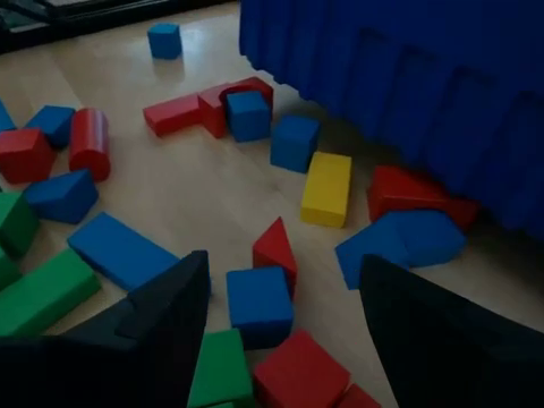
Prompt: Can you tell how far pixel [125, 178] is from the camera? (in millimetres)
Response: 278 millimetres

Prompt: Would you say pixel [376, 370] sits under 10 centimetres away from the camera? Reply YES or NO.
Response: NO

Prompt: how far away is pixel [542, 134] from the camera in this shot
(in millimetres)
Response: 171 millimetres

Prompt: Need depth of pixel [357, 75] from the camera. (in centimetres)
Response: 23.9 centimetres

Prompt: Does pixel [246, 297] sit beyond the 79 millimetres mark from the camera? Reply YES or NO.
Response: YES

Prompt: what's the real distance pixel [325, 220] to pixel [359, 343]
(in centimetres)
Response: 8.2 centimetres

